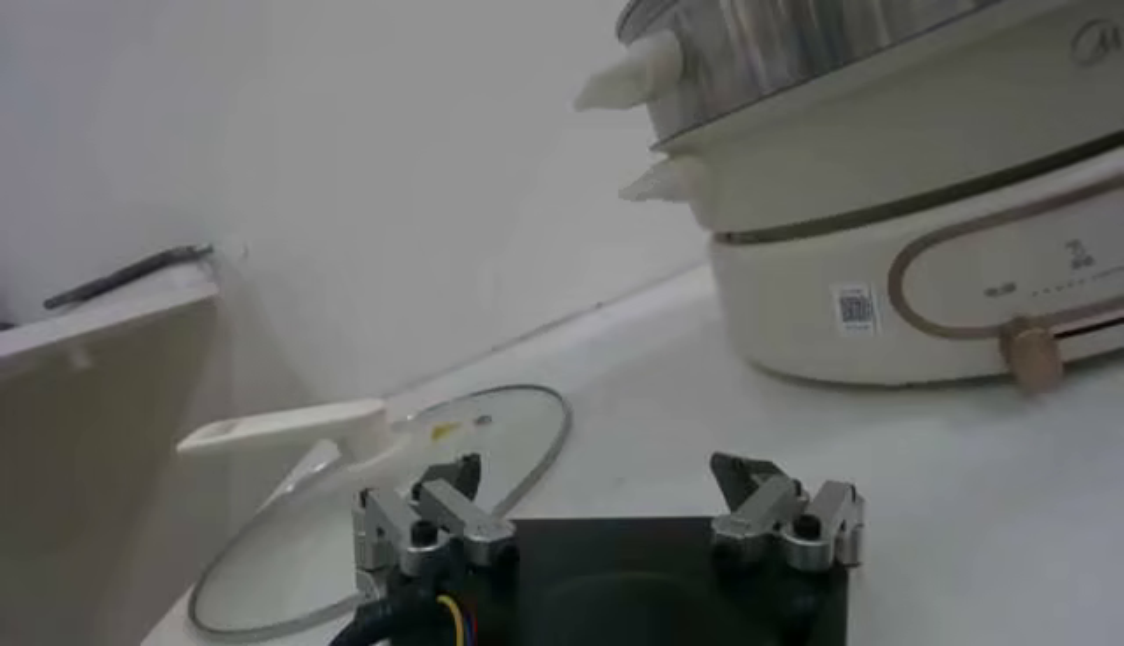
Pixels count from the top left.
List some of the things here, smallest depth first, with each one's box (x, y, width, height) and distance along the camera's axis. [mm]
1. white electric cooker: [576, 0, 548, 391]; 236 mm
2. glass pot lid: [616, 0, 413, 146]; 248 mm
3. glass pot lid: [188, 384, 385, 258]; 370 mm

